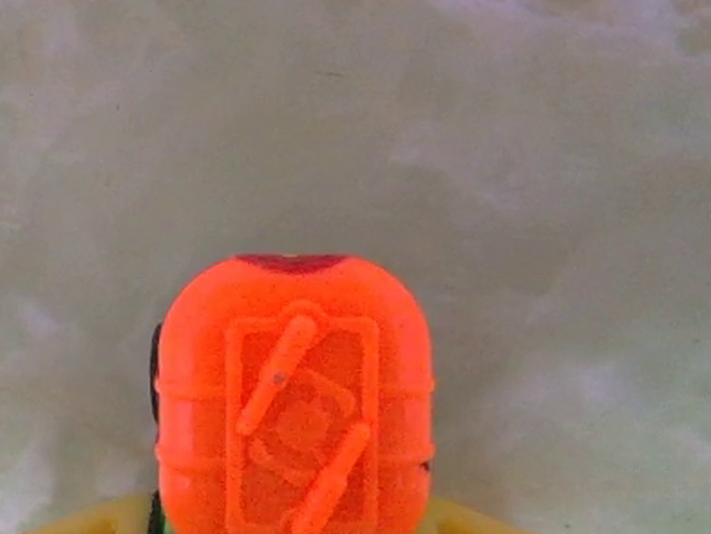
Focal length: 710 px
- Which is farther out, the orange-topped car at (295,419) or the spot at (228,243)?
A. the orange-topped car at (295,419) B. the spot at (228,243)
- B
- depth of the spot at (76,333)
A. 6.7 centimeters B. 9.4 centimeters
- B
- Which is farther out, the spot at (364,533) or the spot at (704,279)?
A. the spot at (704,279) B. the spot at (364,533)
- A
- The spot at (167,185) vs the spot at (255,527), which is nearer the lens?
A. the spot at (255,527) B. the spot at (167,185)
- A
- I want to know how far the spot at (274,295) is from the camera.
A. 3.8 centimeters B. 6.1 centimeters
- B
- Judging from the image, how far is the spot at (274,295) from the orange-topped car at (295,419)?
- 1.1 centimeters
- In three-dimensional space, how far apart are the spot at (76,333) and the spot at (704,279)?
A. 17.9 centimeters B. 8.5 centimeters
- B
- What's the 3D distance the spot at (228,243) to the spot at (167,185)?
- 1.2 centimeters
